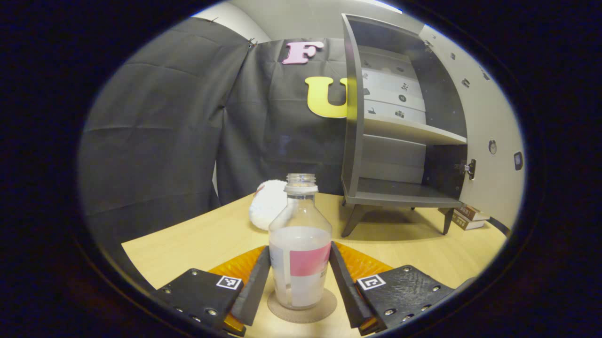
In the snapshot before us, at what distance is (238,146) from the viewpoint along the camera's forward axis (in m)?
0.927

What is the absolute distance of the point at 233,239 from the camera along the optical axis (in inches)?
13.43

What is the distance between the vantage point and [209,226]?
15.00 inches

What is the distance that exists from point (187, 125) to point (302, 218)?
885mm

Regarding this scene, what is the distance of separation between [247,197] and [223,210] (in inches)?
7.20

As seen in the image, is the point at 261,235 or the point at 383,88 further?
the point at 383,88

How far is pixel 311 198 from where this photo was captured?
12.7 centimetres

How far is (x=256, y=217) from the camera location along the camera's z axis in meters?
0.404

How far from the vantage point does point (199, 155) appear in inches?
29.88

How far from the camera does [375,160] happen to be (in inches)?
22.89

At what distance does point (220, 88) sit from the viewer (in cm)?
76.8

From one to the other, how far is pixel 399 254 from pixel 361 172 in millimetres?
409

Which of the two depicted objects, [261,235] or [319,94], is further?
[319,94]

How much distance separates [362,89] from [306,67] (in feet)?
2.541

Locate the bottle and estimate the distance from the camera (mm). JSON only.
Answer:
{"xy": [299, 253], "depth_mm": 104}

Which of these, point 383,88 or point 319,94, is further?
point 319,94

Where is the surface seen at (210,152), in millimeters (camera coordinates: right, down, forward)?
(-575, -140, 839)

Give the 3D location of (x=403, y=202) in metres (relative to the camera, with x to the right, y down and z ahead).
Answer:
(0.263, 0.090, 0.311)

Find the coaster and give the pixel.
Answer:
(302, 315)
